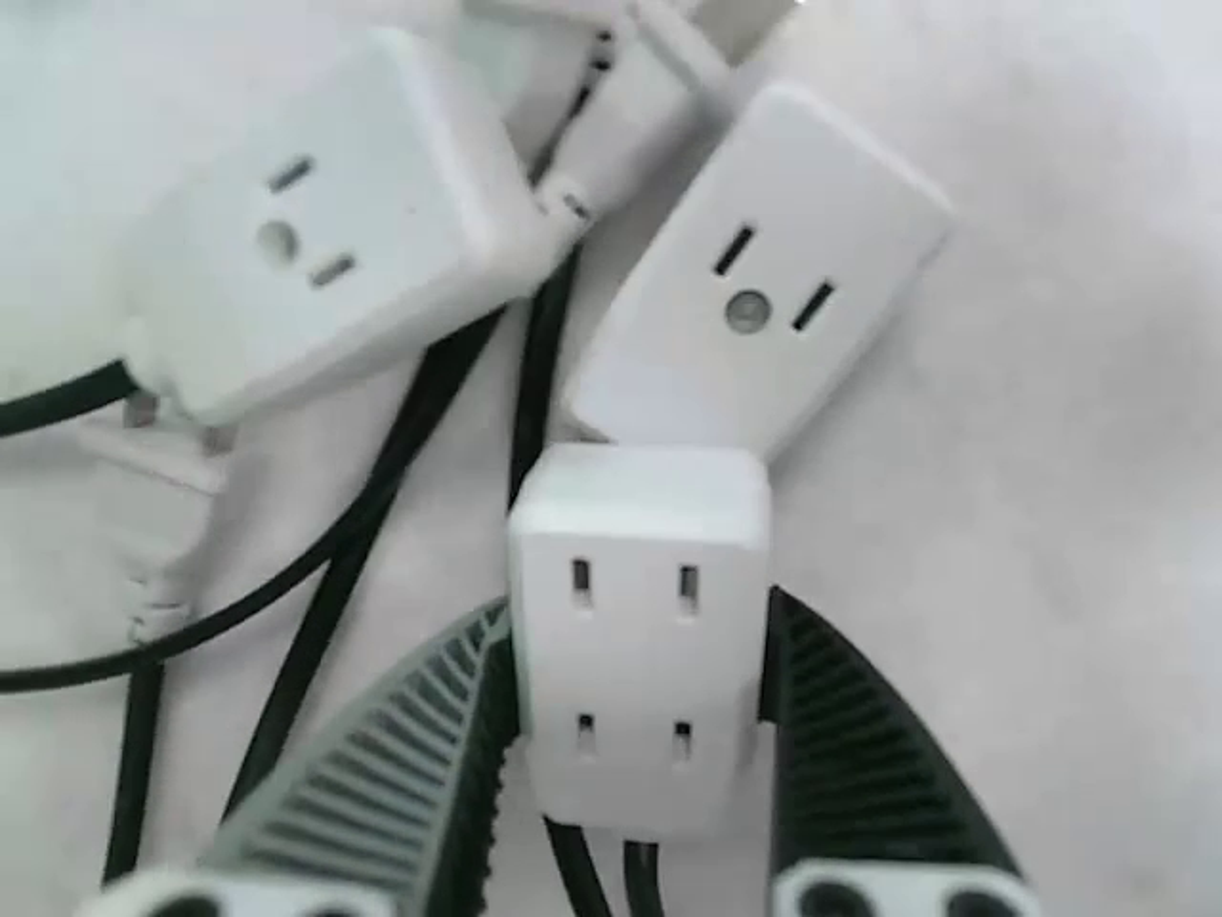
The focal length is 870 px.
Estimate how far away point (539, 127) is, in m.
0.107
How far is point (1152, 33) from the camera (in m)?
0.099
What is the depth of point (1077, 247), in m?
0.106
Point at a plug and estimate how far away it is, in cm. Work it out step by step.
Position in the image: (791, 247)
Edge pixels: (652, 442), (869, 140)
Span in the image = √((869 − 652)² + (442 − 140)²) = 372 px
Physical span ≈ 4.3 cm
Depth = focal length × physical span / span in the image = 870 × 4.3 / 372 = 10.1 cm
